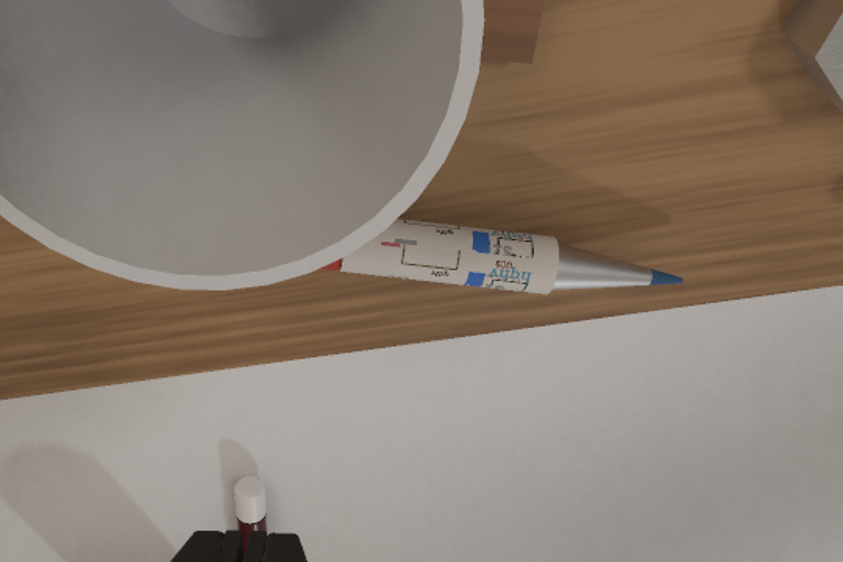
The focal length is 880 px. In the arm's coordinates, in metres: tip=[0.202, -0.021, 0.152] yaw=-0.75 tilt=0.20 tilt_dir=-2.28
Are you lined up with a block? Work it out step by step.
Block: at (511, 30)
Spot straight below the gripper: (286, 269)
Gap right in the image ≈ 0.047 m
Gap up in the image ≈ 0.017 m
Image right, in the arm's axes = (cos(yaw), sin(yaw)) = (cos(-0.75), sin(-0.75)) = (0.732, -0.682)
Image up, in the arm's axes = (-sin(yaw), cos(yaw)) = (0.682, 0.732)
Move = gap right × image right + gap up × image up = 0.047 × (0.732, -0.682) + 0.017 × (0.682, 0.732) = (0.046, -0.020) m
New position = tip + move = (0.202, -0.021) + (0.046, -0.020) = (0.248, -0.041) m
Length of the move = √(0.046² + (-0.020)²) = 0.050 m
Lined up (within 0.02 m)? 0.050 ≥ 0.02, so no
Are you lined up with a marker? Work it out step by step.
Marker: at (490, 259)
Spot straight below the gripper: (286, 269)
Gap right in the image ≈ 0.048 m
Gap up in the image ≈ -0.044 m
Image right, in the arm's axes = (cos(yaw), sin(yaw)) = (cos(-0.75), sin(-0.75)) = (0.732, -0.682)
Image up, in the arm's axes = (-sin(yaw), cos(yaw)) = (0.682, 0.732)
Move = gap right × image right + gap up × image up = 0.048 × (0.732, -0.682) + (-0.044) × (0.682, 0.732) = (0.005, -0.065) m
New position = tip + move = (0.202, -0.021) + (0.005, -0.065) = (0.207, -0.086) m
Length of the move = √(0.005² + (-0.065)²) = 0.065 m
Lined up (within 0.02 m)? 0.065 ≥ 0.02, so no
